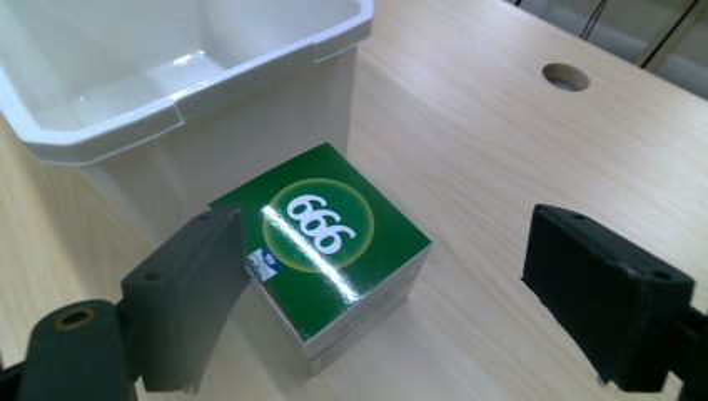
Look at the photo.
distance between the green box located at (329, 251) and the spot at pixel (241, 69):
91 millimeters
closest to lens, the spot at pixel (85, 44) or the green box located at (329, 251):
the green box located at (329, 251)
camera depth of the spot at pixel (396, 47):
404 millimeters
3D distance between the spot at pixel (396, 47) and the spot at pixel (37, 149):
351 millimeters
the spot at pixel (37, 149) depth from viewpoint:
135 millimeters
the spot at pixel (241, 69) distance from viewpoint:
162 millimeters
